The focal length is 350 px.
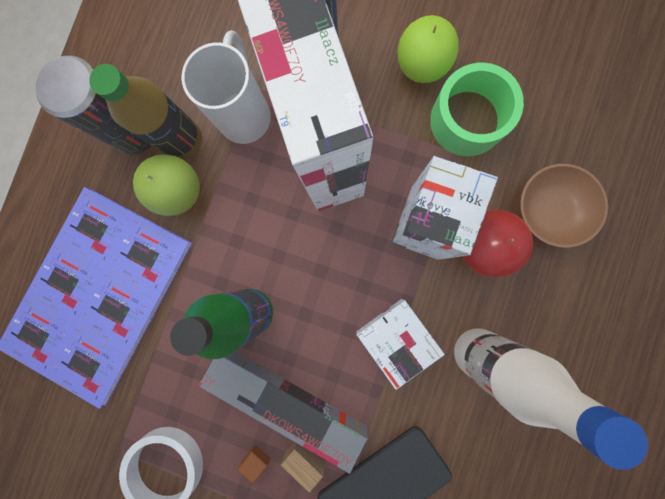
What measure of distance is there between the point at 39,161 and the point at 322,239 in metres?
0.406

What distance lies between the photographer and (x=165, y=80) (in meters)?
0.481

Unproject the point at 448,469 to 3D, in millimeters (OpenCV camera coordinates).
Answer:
(139, 264, 421)

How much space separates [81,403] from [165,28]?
51.7cm

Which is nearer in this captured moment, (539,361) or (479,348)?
(539,361)

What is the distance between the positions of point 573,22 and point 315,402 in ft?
1.920

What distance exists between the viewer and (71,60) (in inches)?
14.11

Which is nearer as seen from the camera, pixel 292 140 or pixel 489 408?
pixel 292 140

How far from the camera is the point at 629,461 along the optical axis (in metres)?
0.205

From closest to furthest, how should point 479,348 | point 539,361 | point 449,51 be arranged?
point 539,361 < point 479,348 < point 449,51

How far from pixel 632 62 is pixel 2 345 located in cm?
89.2

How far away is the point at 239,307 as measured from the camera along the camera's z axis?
33.6cm

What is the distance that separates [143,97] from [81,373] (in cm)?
35.2

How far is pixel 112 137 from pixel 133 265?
0.520ft

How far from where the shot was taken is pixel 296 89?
0.262 metres

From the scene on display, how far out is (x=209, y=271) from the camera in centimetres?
46.0

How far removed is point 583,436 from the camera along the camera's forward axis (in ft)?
0.709

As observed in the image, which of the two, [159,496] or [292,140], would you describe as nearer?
[292,140]

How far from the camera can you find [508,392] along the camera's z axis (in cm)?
29.2

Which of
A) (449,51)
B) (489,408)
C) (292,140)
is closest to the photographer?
(292,140)

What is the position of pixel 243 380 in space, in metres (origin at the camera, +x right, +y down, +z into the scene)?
(-0.104, 0.154, 0.412)

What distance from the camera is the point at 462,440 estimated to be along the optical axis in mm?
430

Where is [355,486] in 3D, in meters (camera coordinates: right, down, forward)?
(0.028, 0.286, 0.425)
